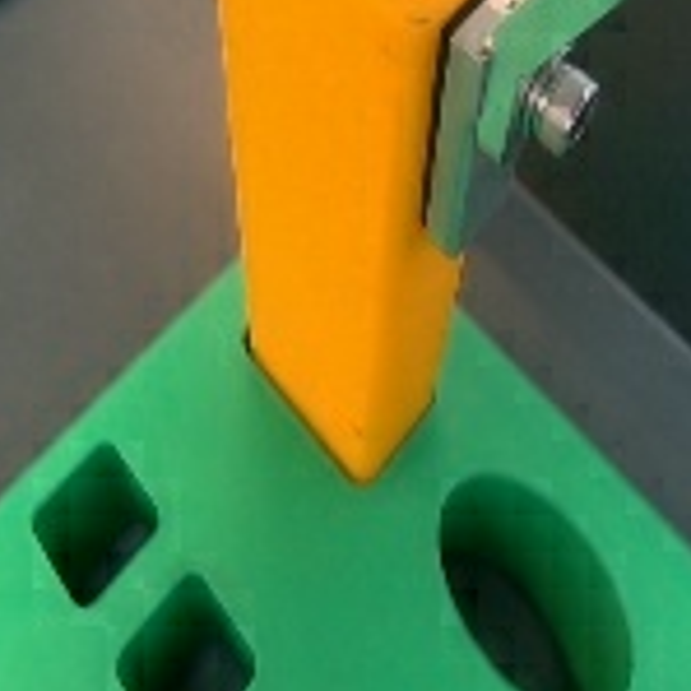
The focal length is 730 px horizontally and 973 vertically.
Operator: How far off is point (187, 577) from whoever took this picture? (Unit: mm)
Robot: Looks like 196 mm.
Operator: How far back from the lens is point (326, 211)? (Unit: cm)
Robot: That's 14.6 cm.
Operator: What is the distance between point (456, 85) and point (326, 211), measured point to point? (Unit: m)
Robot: Estimated: 0.044 m.
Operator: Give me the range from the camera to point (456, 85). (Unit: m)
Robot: The camera is 0.108 m from point (456, 85).
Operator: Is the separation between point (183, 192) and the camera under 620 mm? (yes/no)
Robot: Yes.
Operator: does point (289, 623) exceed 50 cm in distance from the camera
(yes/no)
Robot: No.
